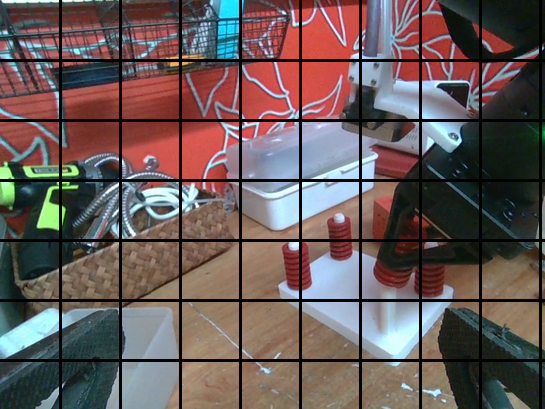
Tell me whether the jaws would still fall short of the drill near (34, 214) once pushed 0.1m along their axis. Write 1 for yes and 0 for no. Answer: 1
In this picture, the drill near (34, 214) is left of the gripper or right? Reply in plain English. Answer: Left, as far as I can tell.
